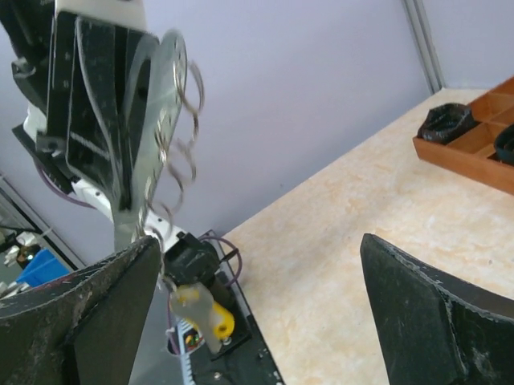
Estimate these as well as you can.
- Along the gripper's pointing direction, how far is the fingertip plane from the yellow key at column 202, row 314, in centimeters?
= 11.3
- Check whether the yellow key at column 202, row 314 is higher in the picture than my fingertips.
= no
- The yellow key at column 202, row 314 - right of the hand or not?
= no
